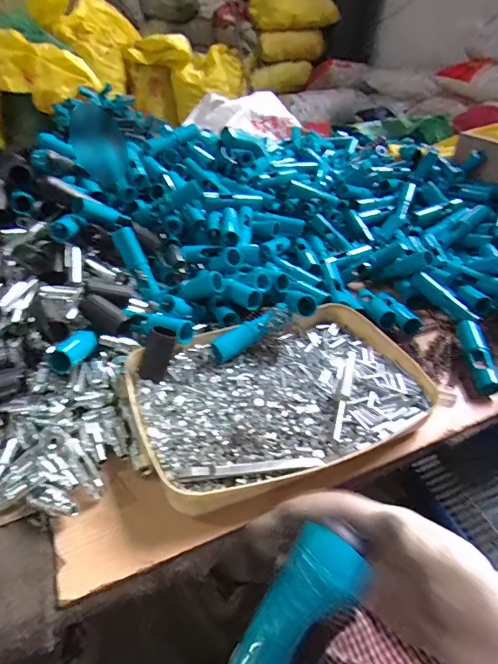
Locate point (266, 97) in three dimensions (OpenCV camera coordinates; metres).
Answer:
(0.064, -0.855, 1.402)

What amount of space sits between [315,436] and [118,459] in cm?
20.7

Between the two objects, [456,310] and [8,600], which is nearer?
[8,600]

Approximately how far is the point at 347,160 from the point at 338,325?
745 millimetres

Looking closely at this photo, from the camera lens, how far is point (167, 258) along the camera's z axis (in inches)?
25.44

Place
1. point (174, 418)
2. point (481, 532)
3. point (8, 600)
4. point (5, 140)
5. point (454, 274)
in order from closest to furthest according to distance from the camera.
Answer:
1. point (8, 600)
2. point (174, 418)
3. point (481, 532)
4. point (454, 274)
5. point (5, 140)

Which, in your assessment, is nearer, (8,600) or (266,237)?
(8,600)

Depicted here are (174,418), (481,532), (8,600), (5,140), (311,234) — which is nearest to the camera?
(8,600)

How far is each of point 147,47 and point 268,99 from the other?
1.449 m

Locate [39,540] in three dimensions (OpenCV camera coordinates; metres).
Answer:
(-0.188, 0.187, 0.345)

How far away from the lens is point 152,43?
2325 millimetres

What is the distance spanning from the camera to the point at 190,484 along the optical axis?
0.345 m

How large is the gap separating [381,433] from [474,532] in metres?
0.333

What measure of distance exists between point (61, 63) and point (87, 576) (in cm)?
257.0

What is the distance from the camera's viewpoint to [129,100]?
2265 millimetres

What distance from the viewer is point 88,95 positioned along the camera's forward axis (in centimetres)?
215.4

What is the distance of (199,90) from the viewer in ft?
8.077

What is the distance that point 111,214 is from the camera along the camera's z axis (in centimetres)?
62.5

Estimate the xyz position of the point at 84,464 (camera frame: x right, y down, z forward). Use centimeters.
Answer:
(-16.7, 13.5, 39.1)

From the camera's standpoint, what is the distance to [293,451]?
385 mm

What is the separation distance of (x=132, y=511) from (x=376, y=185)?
936 mm

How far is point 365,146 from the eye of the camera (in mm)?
1132

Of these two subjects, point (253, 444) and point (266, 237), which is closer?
point (253, 444)
